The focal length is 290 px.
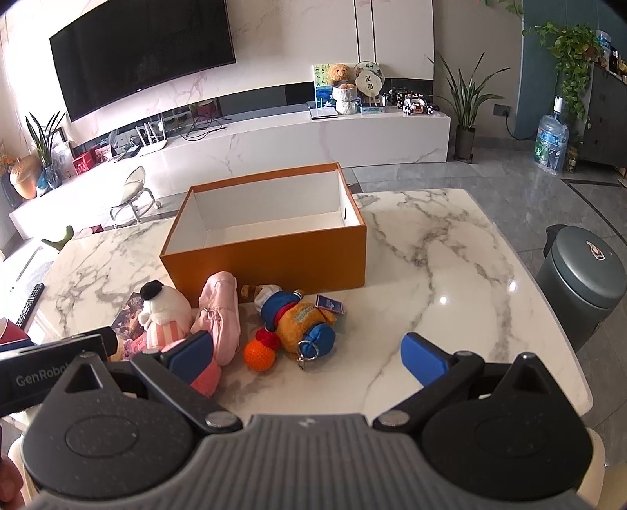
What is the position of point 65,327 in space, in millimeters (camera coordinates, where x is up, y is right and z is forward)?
(-131, -507, 442)

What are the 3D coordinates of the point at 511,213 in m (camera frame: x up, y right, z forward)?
(0.255, 1.026, 1.213)

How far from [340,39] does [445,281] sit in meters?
1.571

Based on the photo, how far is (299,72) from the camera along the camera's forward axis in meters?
1.449

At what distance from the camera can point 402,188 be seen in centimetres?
143.1

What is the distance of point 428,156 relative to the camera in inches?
63.14

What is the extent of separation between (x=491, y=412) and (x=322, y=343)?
0.297 m

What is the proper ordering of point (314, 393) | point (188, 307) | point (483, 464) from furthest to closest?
point (188, 307) → point (314, 393) → point (483, 464)

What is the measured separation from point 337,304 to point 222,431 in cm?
35.9

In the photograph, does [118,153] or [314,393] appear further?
[118,153]

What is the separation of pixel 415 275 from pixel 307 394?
10.21 inches

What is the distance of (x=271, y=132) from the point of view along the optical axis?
1.463 meters

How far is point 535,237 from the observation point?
1.073m

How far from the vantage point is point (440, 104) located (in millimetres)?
1594

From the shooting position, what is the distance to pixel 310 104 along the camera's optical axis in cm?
162.8

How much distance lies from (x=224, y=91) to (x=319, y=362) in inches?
66.58

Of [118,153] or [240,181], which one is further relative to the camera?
[118,153]

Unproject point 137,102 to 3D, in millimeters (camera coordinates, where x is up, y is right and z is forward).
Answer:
(1028, -1094, 1426)

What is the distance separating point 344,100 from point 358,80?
0.520 ft

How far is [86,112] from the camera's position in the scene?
1281 millimetres

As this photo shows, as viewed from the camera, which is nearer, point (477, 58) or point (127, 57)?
point (127, 57)

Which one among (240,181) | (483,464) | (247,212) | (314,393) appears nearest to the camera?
(483,464)

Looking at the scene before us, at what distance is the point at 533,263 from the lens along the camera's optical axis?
0.964 metres
